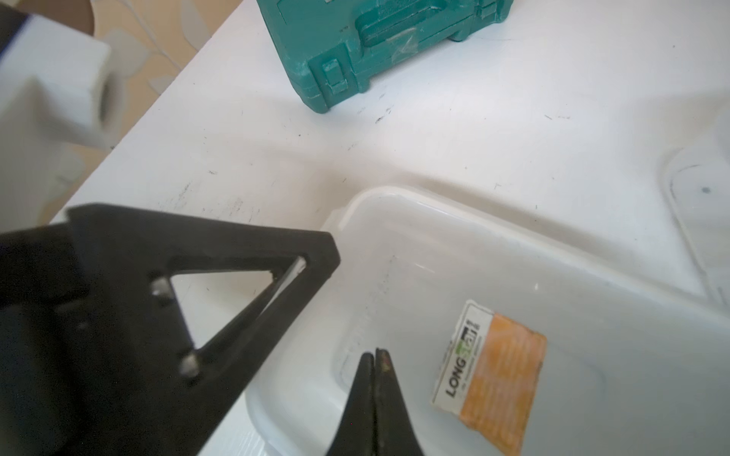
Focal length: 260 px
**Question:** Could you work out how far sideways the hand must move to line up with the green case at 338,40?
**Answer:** 31 millimeters left.

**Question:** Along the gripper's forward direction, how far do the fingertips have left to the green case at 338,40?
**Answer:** 215 millimeters.

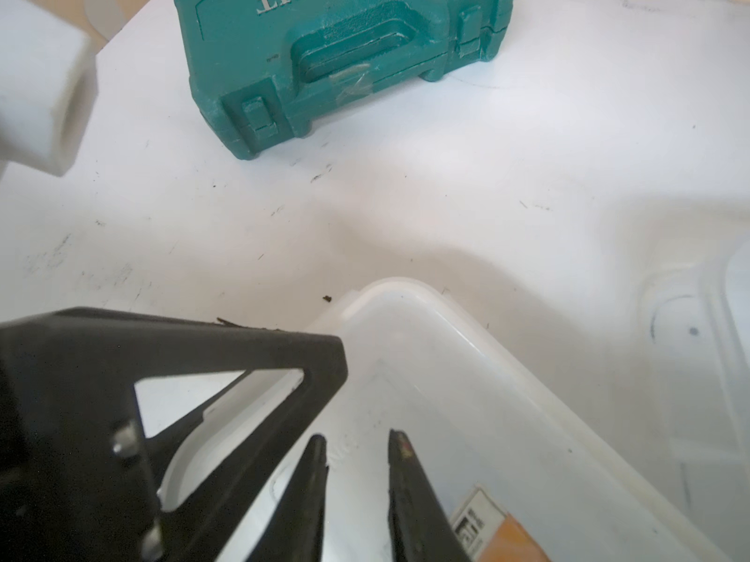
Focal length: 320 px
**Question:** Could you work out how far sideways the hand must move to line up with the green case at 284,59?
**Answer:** 50 millimeters left.

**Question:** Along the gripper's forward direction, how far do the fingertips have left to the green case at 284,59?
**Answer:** 201 millimeters.

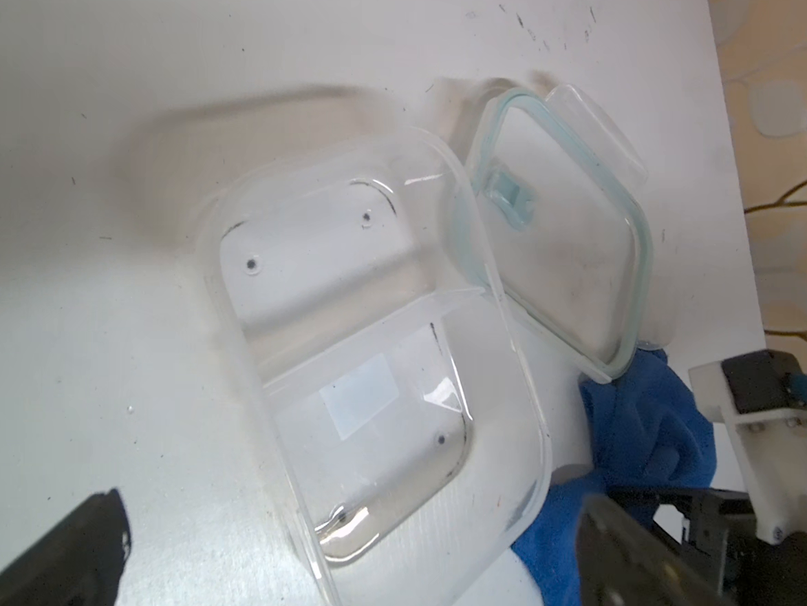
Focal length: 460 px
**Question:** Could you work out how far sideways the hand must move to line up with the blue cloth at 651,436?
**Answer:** 225 millimeters right.

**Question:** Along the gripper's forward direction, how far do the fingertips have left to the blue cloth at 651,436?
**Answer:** 188 millimeters.

